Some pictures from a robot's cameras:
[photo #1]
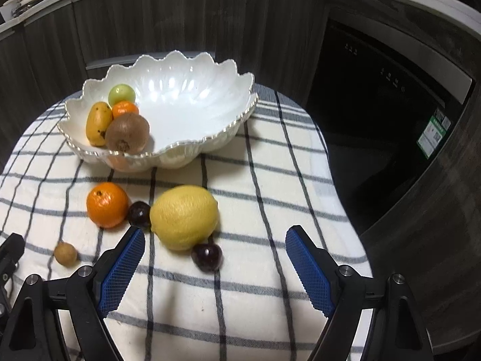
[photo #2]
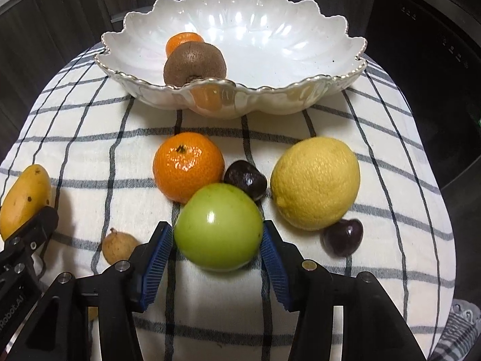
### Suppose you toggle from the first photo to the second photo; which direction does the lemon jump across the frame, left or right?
Right.

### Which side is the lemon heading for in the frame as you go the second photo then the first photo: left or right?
Left.

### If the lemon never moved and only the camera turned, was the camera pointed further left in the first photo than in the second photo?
No.

